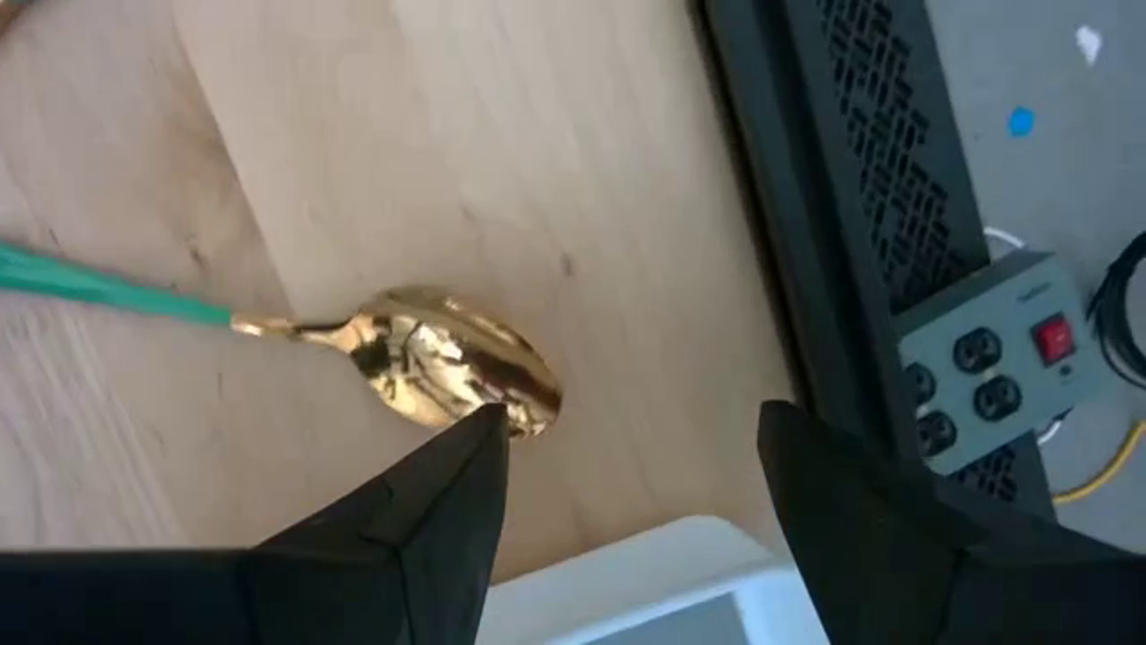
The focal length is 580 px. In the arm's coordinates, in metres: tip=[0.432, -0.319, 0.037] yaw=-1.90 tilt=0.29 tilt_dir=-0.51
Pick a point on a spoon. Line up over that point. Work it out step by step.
Spoon: pixel (443, 359)
Where the gripper would land: (612, 394)
Offset right in the image ~ -0.038 m
Offset up in the image ~ 0.010 m
Image right, in the arm's axes = (cos(yaw), sin(yaw)) = (cos(-1.90), sin(-1.90)) = (-0.323, -0.946)
Image up, in the arm's axes = (-sin(yaw), cos(yaw)) = (0.946, -0.323)
Move = offset right * image right + offset up * image up = -0.038 * (-0.323, -0.946) + 0.010 * (0.946, -0.323) = (0.022, 0.033) m
New position = tip + move = (0.432, -0.319) + (0.022, 0.033) = (0.454, -0.286) m
Distance to move = sqrt(0.022**2 + 0.033**2) = 0.040 m
Lined up before the move (within 0.02 m)? 0.040 >= 0.02, so no
